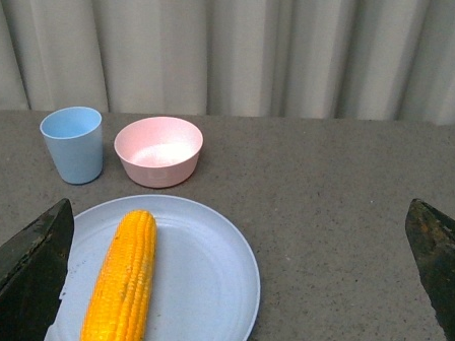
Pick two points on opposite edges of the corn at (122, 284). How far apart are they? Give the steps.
Real size ≈ 4.8 cm
Edge pixels: (97, 281), (150, 289)
Size in the image = √((150 - 97)² + (289 - 281)²) = 54 px
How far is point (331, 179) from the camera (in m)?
0.549
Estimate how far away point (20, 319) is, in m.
0.075
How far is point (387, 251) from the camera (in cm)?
43.8
